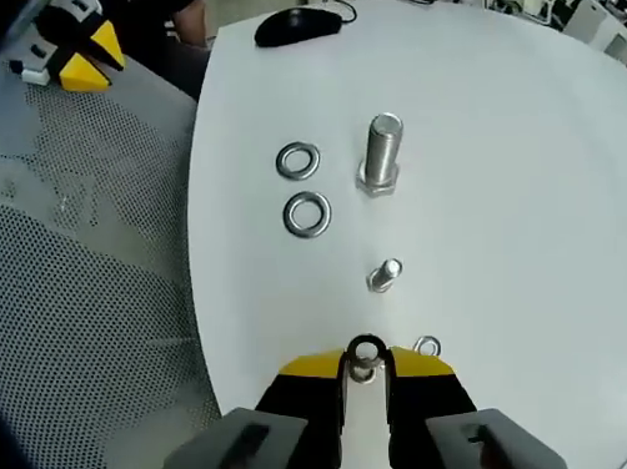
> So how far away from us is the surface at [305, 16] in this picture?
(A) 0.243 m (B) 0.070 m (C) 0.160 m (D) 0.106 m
A
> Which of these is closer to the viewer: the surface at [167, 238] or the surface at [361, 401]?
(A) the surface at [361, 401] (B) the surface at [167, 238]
A
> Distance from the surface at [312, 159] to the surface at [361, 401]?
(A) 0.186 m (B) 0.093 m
A
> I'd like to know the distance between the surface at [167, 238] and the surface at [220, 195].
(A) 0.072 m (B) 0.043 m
A
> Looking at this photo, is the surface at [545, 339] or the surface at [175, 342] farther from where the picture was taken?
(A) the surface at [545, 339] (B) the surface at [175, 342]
B
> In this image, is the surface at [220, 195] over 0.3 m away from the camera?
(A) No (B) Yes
A
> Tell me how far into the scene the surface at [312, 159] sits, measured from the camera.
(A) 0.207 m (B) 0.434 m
A
